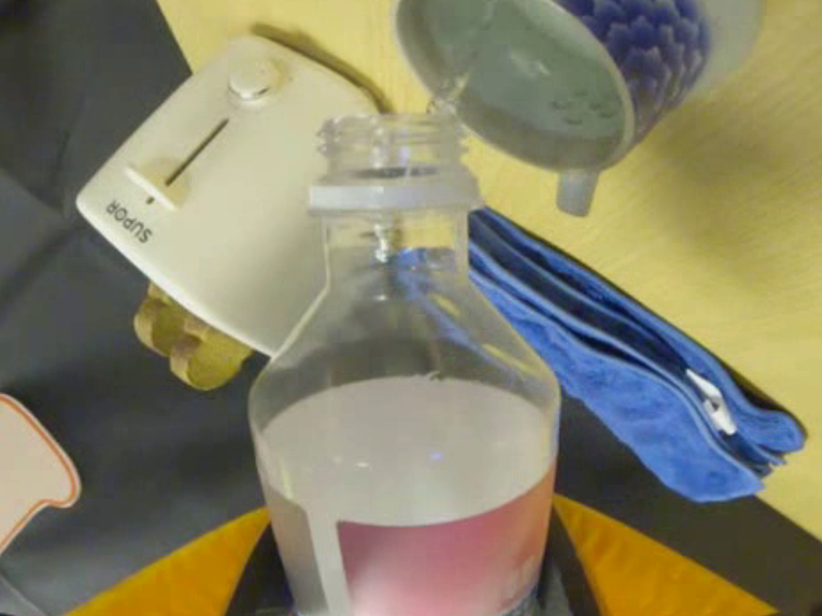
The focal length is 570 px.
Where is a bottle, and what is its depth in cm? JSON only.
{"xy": [402, 402], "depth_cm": 9.0}
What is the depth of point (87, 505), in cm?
41.9
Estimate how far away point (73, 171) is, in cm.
48.4
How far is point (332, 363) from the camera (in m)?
0.10
